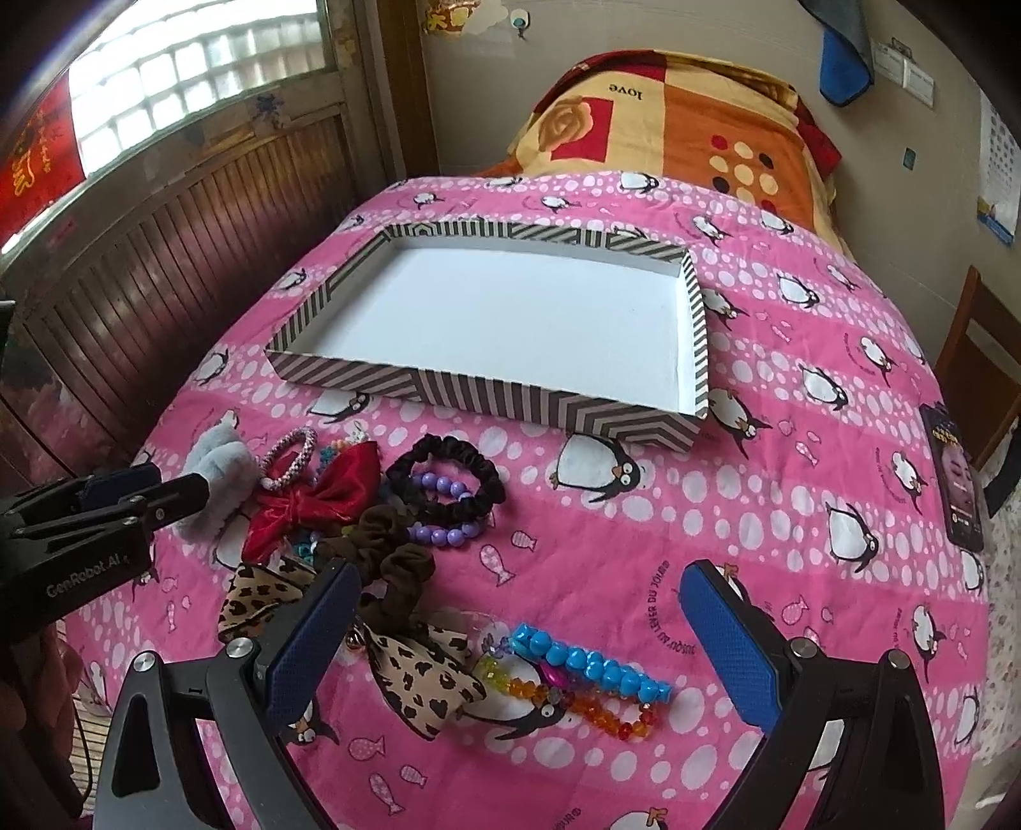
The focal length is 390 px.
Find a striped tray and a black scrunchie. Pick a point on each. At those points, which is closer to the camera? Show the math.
Striped tray: at (575, 413), depth ≈ 22.9 cm
Black scrunchie: at (473, 508), depth ≈ 20.3 cm
Compare the depths: 20.3 < 22.9
Answer: black scrunchie
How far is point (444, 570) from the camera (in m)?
0.202
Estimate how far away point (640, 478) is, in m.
0.227
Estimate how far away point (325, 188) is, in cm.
53.4
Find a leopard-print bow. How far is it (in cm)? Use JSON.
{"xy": [420, 672], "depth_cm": 14.5}
